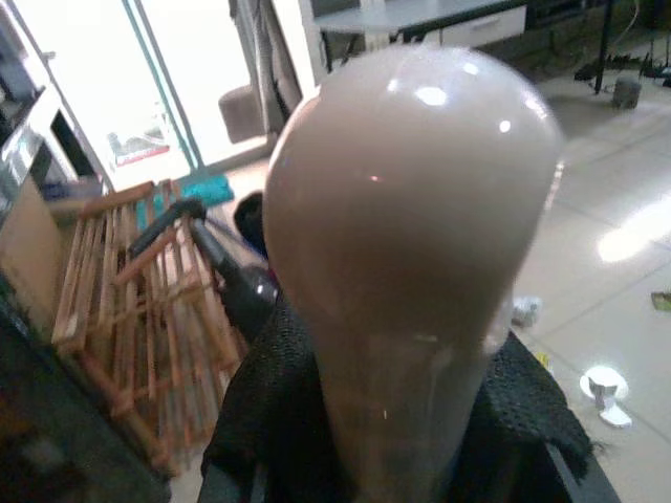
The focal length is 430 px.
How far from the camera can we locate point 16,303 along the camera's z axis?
2.157ft

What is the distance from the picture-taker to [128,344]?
943 mm

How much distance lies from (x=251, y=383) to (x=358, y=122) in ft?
0.126

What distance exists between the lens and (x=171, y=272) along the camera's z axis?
2.740 ft

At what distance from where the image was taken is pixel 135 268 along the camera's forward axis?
79.3cm

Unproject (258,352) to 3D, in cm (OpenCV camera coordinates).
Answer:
(-1.3, 1.6, 6.5)

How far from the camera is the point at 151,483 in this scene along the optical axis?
2.826 ft

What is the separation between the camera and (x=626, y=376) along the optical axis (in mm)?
929

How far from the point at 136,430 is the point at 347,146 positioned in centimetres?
95.1

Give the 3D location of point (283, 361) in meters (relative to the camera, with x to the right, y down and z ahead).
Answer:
(-0.008, 0.016, 0.061)

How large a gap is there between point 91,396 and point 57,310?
0.555ft

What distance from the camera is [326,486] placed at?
6.1 centimetres

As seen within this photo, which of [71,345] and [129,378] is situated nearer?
[71,345]

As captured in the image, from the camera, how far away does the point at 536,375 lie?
6.3cm

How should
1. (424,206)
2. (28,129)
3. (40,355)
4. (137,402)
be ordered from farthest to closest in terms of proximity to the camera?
(28,129) > (137,402) > (40,355) > (424,206)

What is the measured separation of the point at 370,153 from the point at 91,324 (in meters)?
0.804

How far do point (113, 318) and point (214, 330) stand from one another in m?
0.168

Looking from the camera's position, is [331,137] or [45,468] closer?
[331,137]

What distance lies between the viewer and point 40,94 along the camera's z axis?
1300 millimetres

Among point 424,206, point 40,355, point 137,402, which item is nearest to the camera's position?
point 424,206

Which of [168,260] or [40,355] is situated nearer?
[40,355]

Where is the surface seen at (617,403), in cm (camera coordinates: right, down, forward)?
(57.0, 31.9, 88.8)

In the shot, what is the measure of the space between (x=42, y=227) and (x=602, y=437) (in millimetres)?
1235
